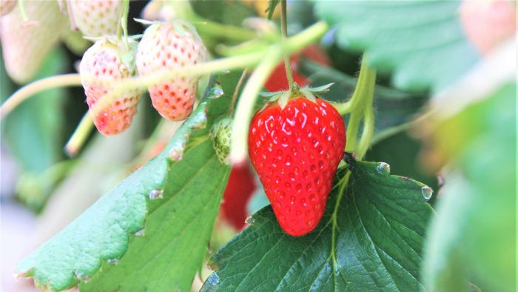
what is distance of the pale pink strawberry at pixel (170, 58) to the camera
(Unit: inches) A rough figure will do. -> roughly 13 in
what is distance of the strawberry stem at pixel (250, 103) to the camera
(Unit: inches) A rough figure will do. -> roughly 11 in
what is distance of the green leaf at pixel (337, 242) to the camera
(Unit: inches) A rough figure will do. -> roughly 14 in
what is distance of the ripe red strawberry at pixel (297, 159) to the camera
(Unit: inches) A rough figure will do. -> roughly 14 in
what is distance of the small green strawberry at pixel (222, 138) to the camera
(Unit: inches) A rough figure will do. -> roughly 14 in
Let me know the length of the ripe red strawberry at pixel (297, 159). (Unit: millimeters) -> roughly 47 mm
